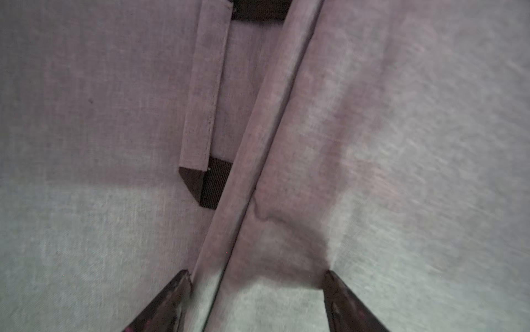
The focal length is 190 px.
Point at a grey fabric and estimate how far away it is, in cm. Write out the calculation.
Pixel: (214, 18)
Endpoints: (189, 81), (219, 86)
Apparent span = sqrt((219 - 189)**2 + (86 - 81)**2) = 30 px
Actual span ~ 1.7 cm
Distance = focal length * actual span / apparent span = 190 * 1.7 / 30 = 10.8 cm
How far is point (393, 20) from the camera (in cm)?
7.3
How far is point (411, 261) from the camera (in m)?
0.088
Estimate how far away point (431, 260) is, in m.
0.087
